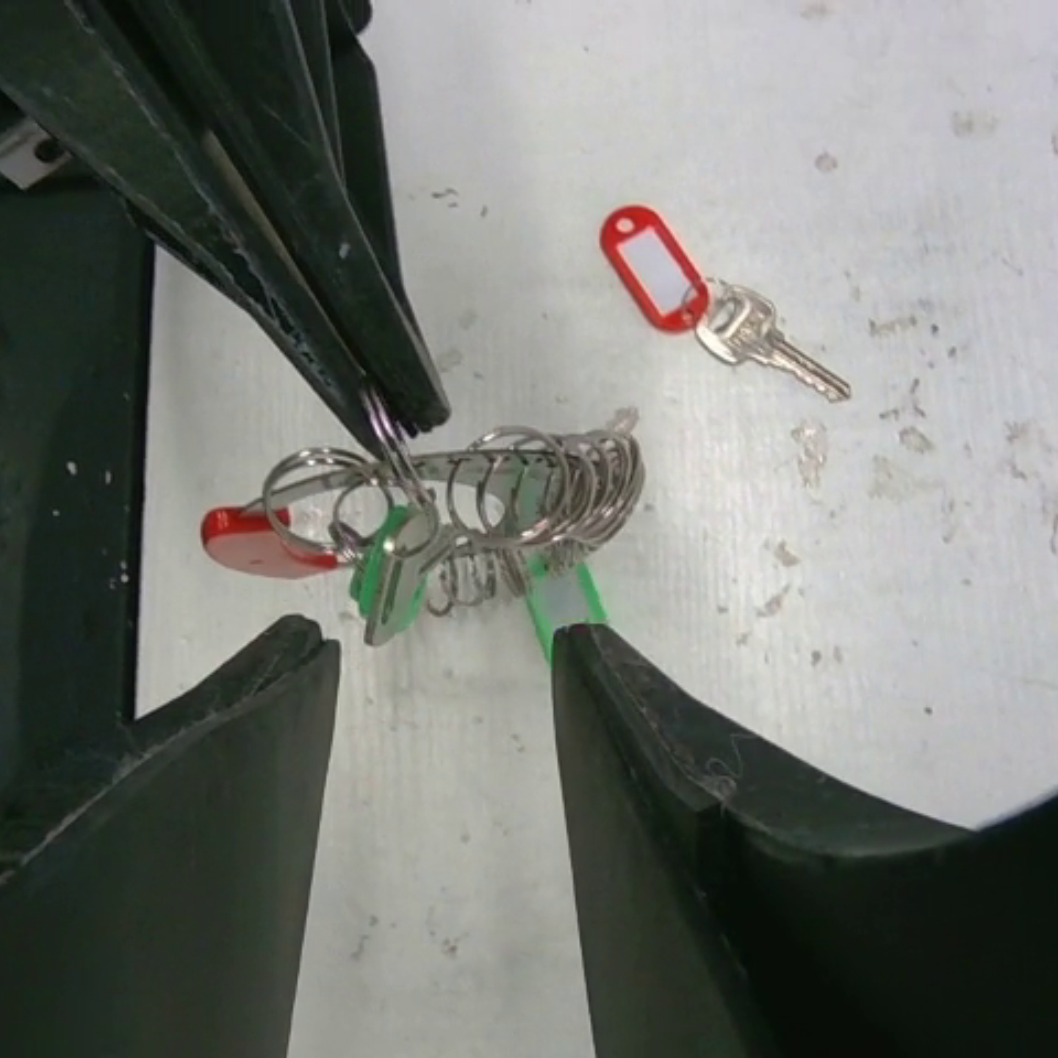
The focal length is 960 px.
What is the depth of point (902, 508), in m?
0.300
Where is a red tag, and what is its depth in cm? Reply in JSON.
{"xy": [642, 252], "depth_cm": 32.4}
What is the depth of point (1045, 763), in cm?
28.2
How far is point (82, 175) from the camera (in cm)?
36.0
